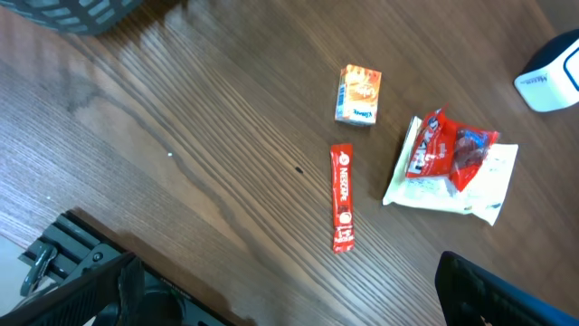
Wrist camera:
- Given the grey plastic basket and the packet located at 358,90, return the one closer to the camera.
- The grey plastic basket
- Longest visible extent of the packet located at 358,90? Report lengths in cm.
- 7.6 cm
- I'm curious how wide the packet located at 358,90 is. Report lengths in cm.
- 5.4 cm
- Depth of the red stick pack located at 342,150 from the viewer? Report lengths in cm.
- 41.3 cm
